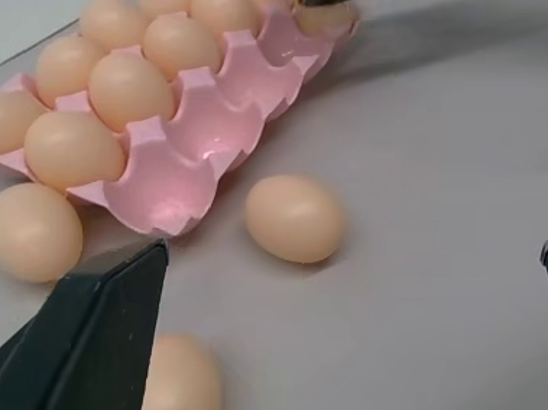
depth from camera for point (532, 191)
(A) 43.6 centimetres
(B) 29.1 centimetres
(B)
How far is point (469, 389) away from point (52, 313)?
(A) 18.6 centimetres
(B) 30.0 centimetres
(A)
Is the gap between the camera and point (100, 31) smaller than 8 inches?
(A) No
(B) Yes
(A)
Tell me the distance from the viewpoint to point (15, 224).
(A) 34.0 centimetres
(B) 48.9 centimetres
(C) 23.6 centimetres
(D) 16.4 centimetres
(C)
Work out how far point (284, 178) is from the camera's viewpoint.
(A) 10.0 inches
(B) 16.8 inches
(A)
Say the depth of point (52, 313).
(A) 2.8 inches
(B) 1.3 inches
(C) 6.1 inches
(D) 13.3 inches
(A)
